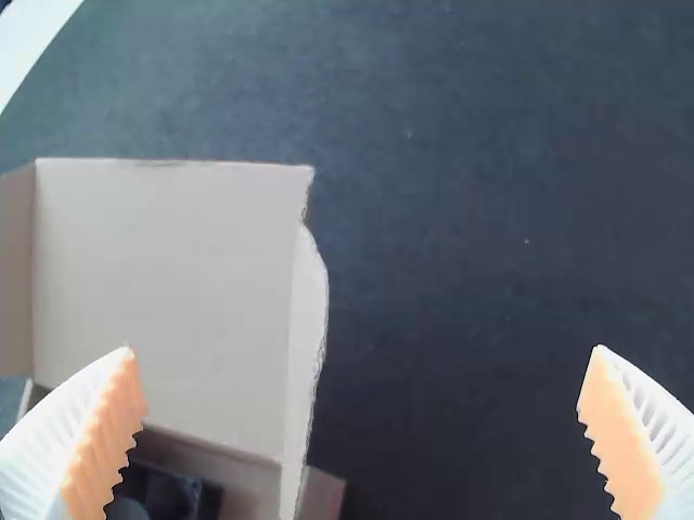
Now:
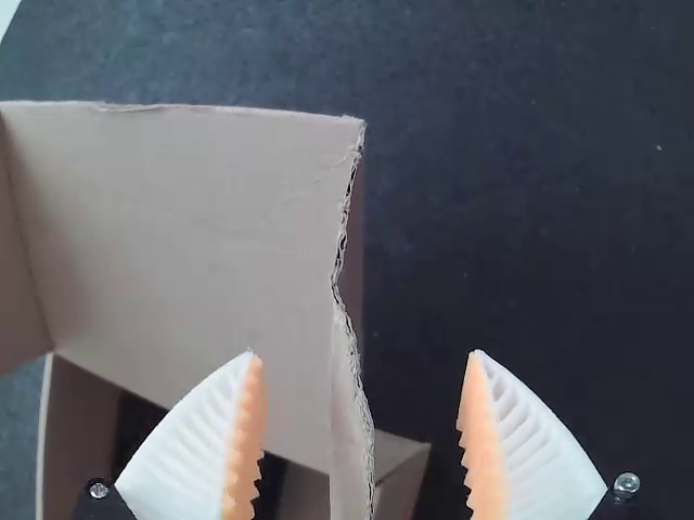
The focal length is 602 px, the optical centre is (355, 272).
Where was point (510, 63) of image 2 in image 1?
[407, 189]
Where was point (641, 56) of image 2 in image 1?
[514, 175]
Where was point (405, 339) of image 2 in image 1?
[322, 400]
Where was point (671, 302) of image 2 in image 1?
[544, 357]
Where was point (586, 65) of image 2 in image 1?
[468, 186]
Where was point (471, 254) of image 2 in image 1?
[374, 332]
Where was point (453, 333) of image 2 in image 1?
[362, 393]
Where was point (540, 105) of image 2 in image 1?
[430, 219]
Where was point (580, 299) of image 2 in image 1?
[466, 361]
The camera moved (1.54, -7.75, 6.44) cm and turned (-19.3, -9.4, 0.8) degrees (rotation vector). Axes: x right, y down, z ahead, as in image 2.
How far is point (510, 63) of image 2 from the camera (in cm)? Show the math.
Same point in image 1: (407, 189)
Lens distortion: too large to triangulate
Depth by eye ≈ 29.3 cm
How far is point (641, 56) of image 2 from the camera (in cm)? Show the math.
Same point in image 1: (514, 175)
Lens distortion: too large to triangulate
Depth by eye ≈ 26.8 cm
